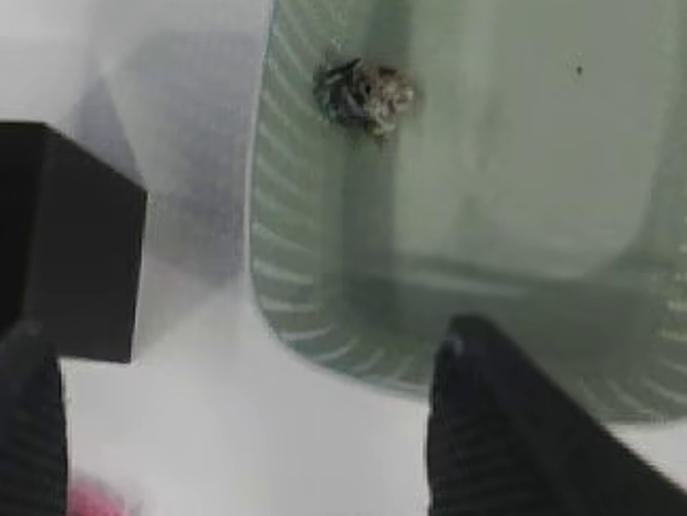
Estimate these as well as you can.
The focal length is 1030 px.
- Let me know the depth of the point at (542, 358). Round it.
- 0.39m or so.
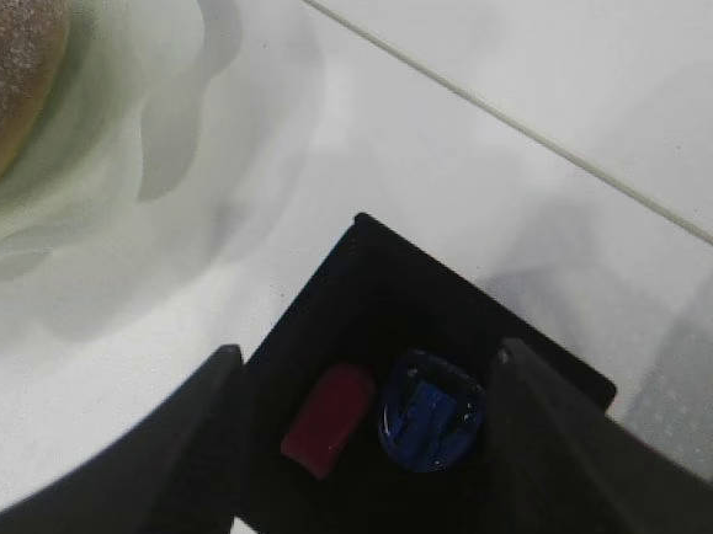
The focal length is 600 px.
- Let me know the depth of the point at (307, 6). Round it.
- 0.29m or so.
